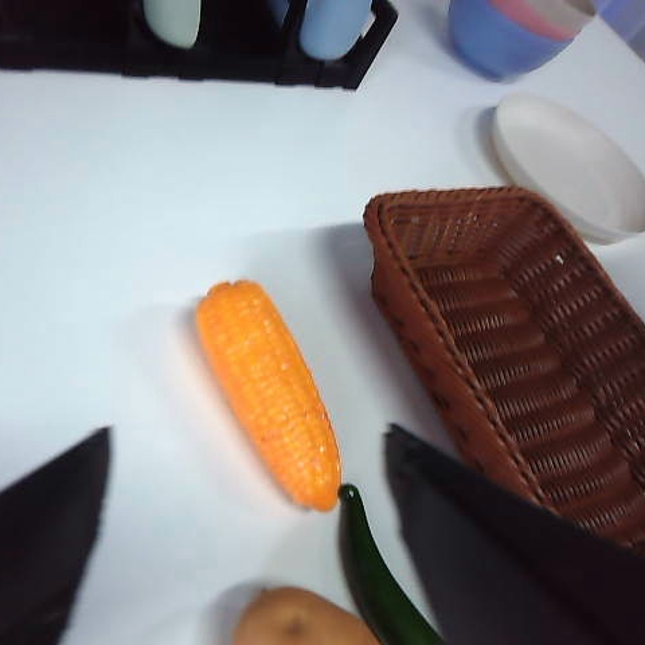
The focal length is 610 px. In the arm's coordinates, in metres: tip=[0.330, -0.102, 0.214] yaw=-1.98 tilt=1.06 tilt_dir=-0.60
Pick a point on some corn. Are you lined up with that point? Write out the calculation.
Corn: pixel (266, 390)
Spot straight below the gripper: (110, 634)
Offset right in the picture ≈ 0.058 m
Offset up in the picture ≈ 0.110 m
Picture right, in the arm's axes = (cos(yaw), sin(yaw)) = (cos(-1.98), sin(-1.98)) = (-0.398, -0.917)
Picture up, in the arm's axes = (-sin(yaw), cos(yaw)) = (0.917, -0.398)
Move = offset right × picture right + offset up × picture up = 0.058 × (-0.398, -0.917) + 0.110 × (0.917, -0.398) = (0.078, -0.097) m
Target = tip + move = (0.330, -0.102) + (0.078, -0.097) = (0.408, -0.199) m
Distance to move = √(0.078² + (-0.097)²) = 0.124 m
Lined up (within 0.02 m)? 0.124 ≥ 0.02, so no
